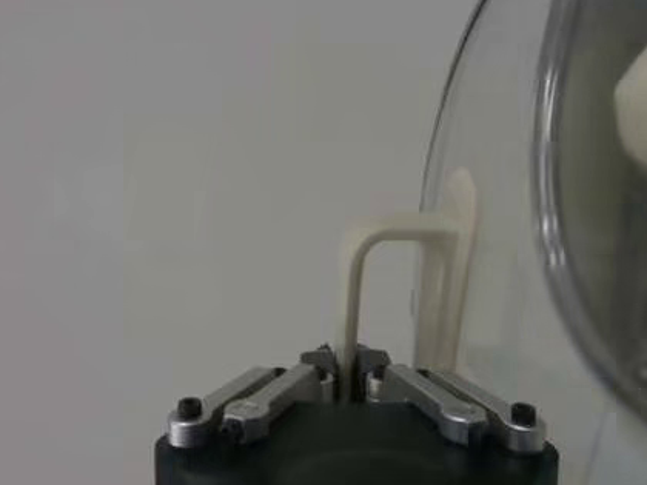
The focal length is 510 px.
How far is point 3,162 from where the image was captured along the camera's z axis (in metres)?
0.486

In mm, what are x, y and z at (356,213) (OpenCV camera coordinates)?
(33, -29, 504)

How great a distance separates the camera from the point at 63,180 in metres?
0.494

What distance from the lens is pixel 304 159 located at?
1.592 feet

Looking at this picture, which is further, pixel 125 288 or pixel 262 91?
pixel 125 288

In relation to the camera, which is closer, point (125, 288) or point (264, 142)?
point (264, 142)

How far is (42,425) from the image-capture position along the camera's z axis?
0.596 m

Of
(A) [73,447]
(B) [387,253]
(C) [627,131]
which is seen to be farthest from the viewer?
(A) [73,447]

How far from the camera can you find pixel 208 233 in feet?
1.680

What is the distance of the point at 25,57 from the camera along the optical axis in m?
0.451

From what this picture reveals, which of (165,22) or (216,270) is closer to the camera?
(165,22)

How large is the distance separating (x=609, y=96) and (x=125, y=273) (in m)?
0.457

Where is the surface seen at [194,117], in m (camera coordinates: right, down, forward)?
(-0.120, -0.117, 0.471)

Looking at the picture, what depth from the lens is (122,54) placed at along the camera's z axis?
450 millimetres

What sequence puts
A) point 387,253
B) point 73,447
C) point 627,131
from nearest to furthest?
point 627,131
point 387,253
point 73,447

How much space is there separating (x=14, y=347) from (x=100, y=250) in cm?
16.3

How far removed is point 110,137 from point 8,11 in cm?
13.4

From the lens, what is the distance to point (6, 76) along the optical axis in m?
0.457

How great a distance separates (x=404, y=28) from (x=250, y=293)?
0.981 ft

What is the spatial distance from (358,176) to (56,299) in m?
0.346

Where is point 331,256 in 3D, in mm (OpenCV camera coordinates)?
(9, 14, 521)

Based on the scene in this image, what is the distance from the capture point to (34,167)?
0.488 metres

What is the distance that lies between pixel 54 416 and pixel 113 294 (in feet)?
0.594
